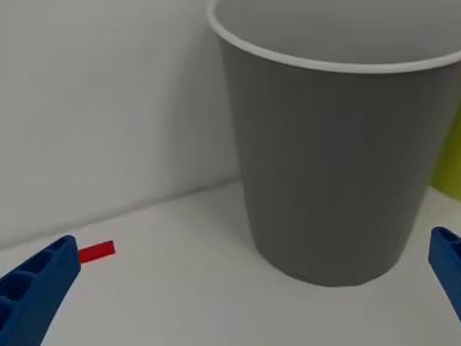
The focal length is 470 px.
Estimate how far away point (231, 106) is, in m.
0.36
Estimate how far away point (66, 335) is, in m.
0.37
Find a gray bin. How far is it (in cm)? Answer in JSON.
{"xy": [340, 113], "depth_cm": 29.4}
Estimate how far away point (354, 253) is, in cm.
37.9
